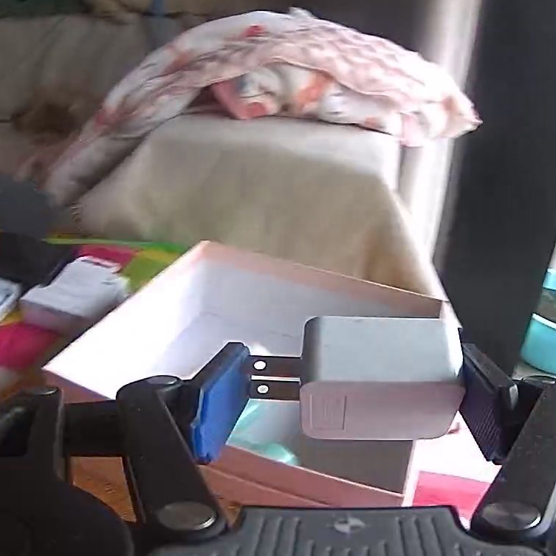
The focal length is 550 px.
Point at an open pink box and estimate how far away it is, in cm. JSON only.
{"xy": [119, 338], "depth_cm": 31.6}
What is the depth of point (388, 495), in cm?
21.6
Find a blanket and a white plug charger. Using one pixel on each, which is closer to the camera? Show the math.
Blanket: pixel (283, 80), depth: about 52.9 cm
White plug charger: pixel (379, 376), depth: about 11.4 cm
Depths: 11.4 < 52.9
Closer to the camera: white plug charger
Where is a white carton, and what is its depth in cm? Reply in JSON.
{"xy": [71, 290], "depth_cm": 39.0}
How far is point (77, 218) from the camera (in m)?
0.517
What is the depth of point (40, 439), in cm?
6.6
